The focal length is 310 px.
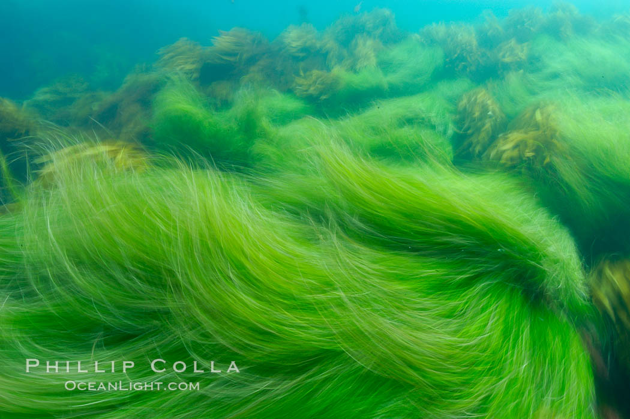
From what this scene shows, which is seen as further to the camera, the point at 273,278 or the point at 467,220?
the point at 467,220

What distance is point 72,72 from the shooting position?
244 centimetres

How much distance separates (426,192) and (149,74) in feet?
6.57

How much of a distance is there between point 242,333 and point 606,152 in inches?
52.6

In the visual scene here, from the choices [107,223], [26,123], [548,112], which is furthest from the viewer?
[26,123]

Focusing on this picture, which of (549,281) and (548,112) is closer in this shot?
(549,281)

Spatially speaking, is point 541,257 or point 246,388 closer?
point 246,388

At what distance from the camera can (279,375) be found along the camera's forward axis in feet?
2.11

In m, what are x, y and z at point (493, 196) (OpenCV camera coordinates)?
(0.61, -0.04, 1.06)

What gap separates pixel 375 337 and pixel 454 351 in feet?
0.63

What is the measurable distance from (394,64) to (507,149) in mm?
1063

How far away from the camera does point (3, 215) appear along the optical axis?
3.59 feet

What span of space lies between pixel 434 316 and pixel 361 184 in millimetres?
403

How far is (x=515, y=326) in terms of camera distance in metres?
0.77

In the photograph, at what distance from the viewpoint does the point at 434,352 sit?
0.66m

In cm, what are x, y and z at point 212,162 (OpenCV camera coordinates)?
(-42, -19, 129)

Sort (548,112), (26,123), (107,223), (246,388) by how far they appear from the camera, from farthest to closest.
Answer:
(26,123), (548,112), (107,223), (246,388)

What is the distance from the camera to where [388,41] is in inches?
89.6

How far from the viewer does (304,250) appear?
0.83m

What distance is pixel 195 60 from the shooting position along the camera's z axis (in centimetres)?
208

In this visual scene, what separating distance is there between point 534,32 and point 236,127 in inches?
78.7

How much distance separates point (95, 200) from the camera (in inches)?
32.8

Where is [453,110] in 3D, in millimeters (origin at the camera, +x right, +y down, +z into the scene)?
(697, -501, 1571)
